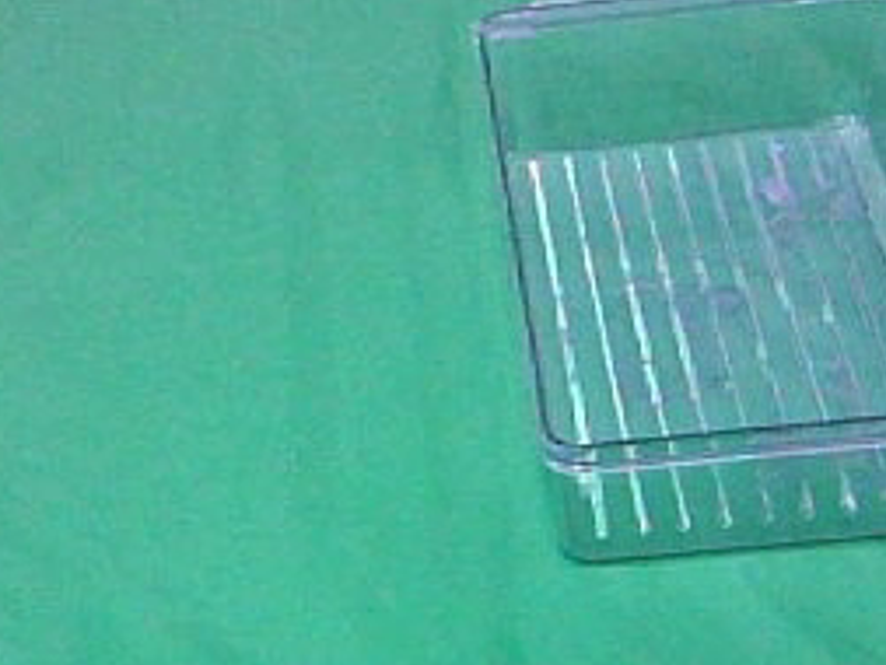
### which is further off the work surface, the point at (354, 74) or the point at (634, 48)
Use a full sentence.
The one that's higher is the point at (634, 48).

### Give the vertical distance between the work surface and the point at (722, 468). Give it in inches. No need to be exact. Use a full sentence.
Measured up from the work surface, the point at (722, 468) is at 1 inch.

